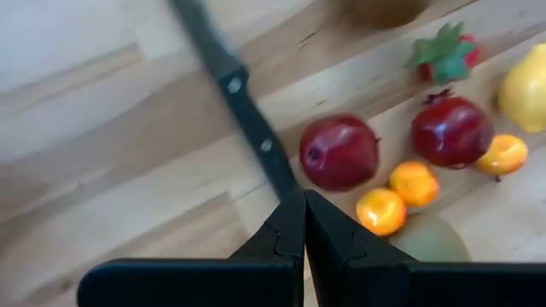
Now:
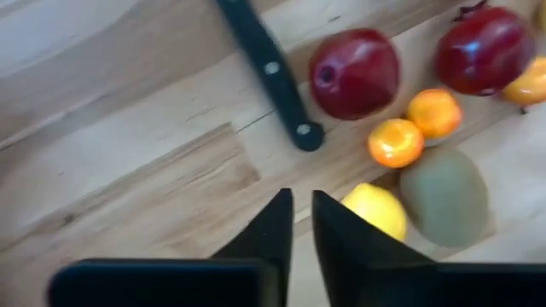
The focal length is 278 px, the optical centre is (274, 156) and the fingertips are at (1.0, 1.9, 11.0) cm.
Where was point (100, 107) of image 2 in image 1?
[110, 179]
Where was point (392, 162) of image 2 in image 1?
[378, 229]
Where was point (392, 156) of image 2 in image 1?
[378, 224]
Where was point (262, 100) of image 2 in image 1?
[257, 172]
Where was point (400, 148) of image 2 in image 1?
[385, 217]
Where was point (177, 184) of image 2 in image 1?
[176, 250]
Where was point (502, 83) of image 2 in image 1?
[470, 159]
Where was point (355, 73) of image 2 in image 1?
[338, 153]
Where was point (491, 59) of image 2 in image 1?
[458, 139]
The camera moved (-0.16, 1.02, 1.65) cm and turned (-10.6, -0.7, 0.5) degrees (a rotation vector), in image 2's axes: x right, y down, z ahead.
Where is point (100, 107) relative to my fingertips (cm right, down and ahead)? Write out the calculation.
In image 1: (110, 179)
Lens distortion: small
Without the rotation = (110, 179) rotated by (10.6, 0.7, -0.5) degrees = (114, 129)
Shift in y = 129 - 107 = 22 px
Pixels from centre = 129 - 156 = -27 px
Depth = (focal length * move down - pixels from centre * move ahead) / shift = (278 * 1.02 - (-27) * 1.65) / 22 = (283.56 - (-44.55)) / 22 = 328.11 / 22 = 14.9 cm
Right of the camera ≈ -9.5 cm
Down from the camera ≈ -2.7 cm
From the fingertips = (right, down, depth) - fingertips = (-9.5, -2.7, 14.9) - (1.0, 1.9, 11.0) = (-10.5, -4.6, 3.9) cm
Between the fingers? no
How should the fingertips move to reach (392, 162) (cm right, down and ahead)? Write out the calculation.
In image 1: (378, 229)
Lens distortion: small
Without the rotation = (378, 229) rotated by (10.6, 0.7, -0.5) degrees = (379, 175)
Shift in x = 379 - 392 = -13 px
Pixels from centre = 379 - 274 = 105 px
Depth = (focal length * move right - pixels from centre * move ahead) / shift = (278 * (-0.16) - 105 * 1.65) / (-13) = (-44.48 - 173.25) / (-13) = -217.73 / (-13) = 16.7 cm
Right of the camera = (x - centre x) * depth / focal length = (392 - 274) * 16.7 / 278 = 7.1 cm
Down from the camera = (y - centre y) * depth / focal length = (162 - 156) * 16.7 / 278 = 0.4 cm
From the fingertips = (right, down, depth) - fingertips = (7.1, 0.4, 16.7) - (1.0, 1.9, 11.0) = (6.1, -1.5, 5.7) cm
Between the fingers? no
